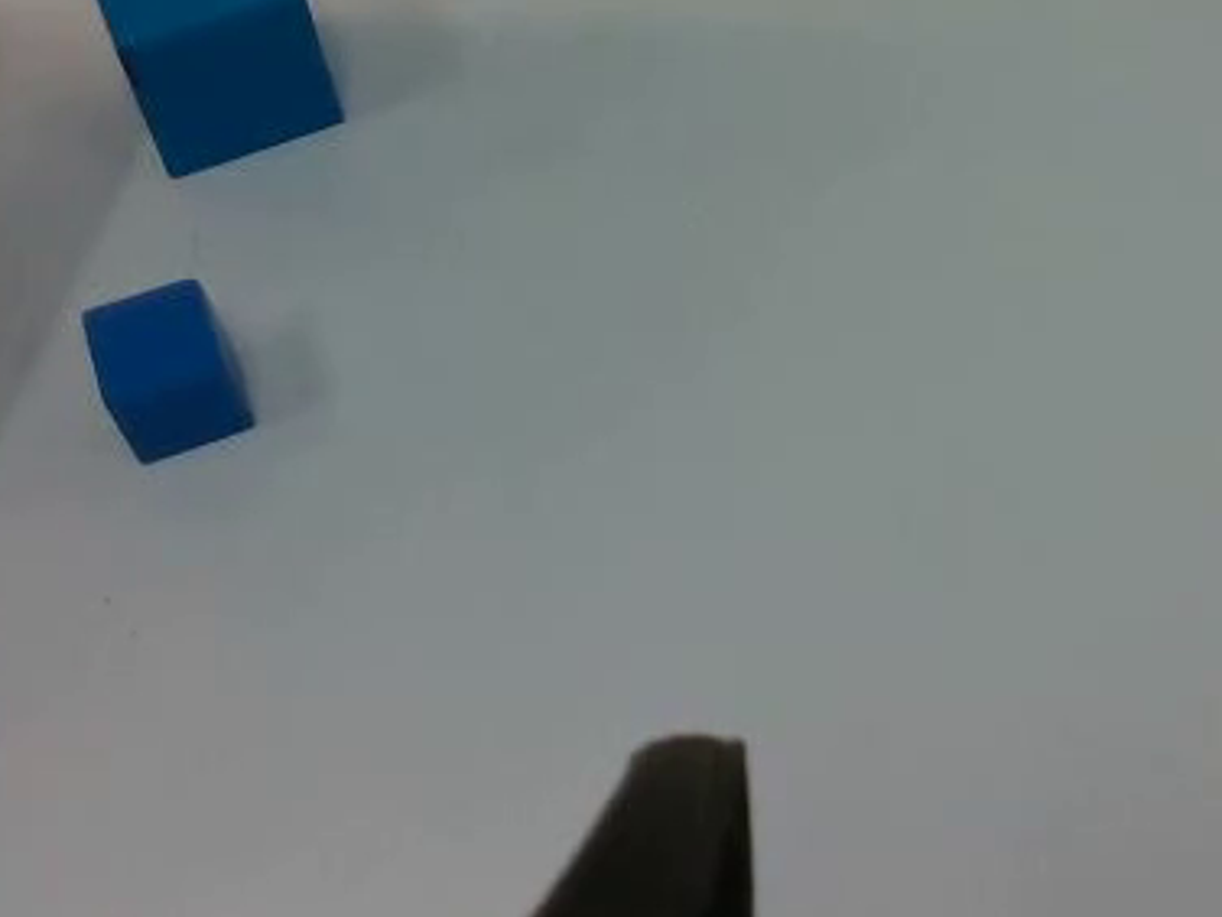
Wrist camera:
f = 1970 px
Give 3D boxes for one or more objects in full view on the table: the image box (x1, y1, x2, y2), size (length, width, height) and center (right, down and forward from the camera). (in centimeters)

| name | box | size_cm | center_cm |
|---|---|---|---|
| small blue cube | [84, 280, 254, 462] | [3.0, 2.9, 2.8] | [-10.4, -2.0, 49.7] |

